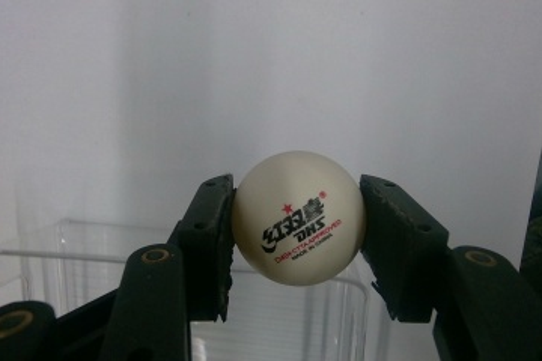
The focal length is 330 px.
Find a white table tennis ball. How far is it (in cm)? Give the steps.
Location: (297, 203)
Opposite edges: (298, 151), (298, 285)
Size in the image = 285 − 151 = 134 px
True size ≈ 3.7 cm
Depth = focal length × true size ÷ size in the image = 330 × 3.7 ÷ 134 = 9.1 cm
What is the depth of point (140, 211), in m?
0.274
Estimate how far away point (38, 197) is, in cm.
28.5
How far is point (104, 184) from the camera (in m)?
0.274
